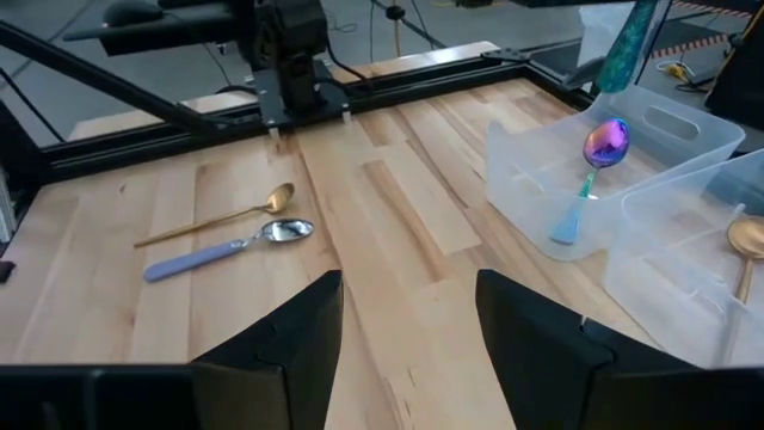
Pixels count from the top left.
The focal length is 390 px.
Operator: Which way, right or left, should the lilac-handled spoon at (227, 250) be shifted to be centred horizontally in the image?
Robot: right
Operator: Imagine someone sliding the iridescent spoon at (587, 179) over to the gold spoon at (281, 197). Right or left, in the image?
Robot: left
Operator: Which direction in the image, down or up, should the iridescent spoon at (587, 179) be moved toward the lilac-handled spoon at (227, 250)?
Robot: down
